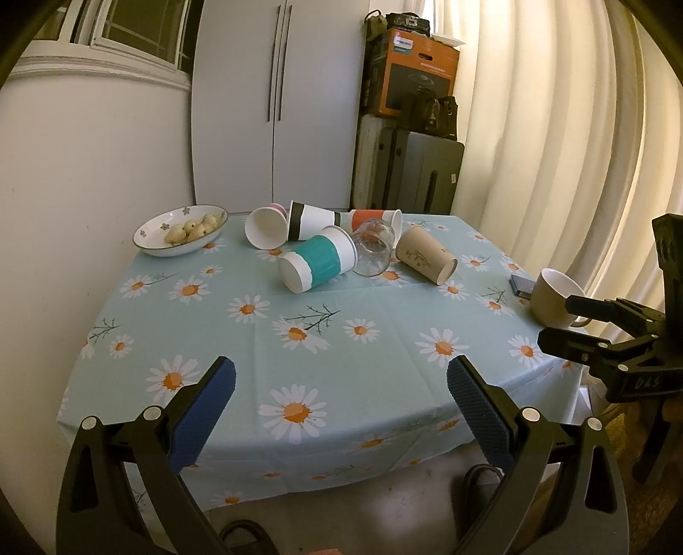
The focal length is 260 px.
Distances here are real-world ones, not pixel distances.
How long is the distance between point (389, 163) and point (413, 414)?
49.32 inches

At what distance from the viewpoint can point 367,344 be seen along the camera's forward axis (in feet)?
0.963

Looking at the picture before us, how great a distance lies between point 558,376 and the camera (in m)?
0.334

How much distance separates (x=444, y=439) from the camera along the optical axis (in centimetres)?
31.1

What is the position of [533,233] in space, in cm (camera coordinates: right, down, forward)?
(77.3, -21.5, 85.0)

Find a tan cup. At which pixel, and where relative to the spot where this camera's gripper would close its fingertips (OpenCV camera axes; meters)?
(425, 255), offset (0.126, -0.083, 0.257)

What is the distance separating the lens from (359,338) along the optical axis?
301mm

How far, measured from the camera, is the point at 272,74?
1.096 m

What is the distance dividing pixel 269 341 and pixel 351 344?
92 millimetres

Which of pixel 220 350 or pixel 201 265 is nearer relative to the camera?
pixel 220 350

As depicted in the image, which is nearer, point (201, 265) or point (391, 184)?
point (201, 265)

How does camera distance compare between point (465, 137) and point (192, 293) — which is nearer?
point (192, 293)

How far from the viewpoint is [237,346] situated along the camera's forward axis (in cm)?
27.1

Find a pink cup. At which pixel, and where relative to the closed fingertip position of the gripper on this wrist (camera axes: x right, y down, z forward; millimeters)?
(265, 226), offset (-133, -138, 300)

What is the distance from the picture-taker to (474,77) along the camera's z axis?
907mm

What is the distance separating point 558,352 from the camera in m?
0.124

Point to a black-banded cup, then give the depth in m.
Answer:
[313,221], 0.446 m

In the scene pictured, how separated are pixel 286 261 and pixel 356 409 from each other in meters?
0.196

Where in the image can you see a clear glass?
[373,246]

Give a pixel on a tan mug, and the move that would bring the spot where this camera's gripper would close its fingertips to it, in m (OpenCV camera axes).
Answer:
(553, 296), offset (0.314, -0.020, 0.172)

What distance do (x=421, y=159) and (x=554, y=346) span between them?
1195 millimetres

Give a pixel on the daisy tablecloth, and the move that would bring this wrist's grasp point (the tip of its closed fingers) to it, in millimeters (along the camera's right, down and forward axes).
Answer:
(341, 354), offset (-1, 39, 147)

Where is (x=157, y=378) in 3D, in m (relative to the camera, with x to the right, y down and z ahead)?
(-0.196, 0.097, 0.215)
